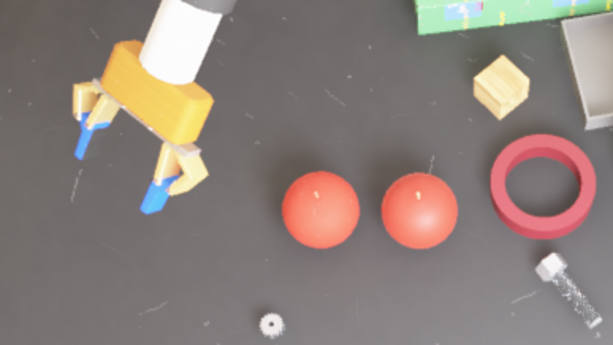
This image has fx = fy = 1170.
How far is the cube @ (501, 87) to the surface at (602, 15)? 14.3 centimeters
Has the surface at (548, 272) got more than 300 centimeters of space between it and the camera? No
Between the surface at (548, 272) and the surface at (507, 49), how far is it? Estimated: 25.9 centimeters.
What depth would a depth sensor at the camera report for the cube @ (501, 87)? I'd estimate 116.4 centimeters.
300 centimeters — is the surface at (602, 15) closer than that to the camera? Yes
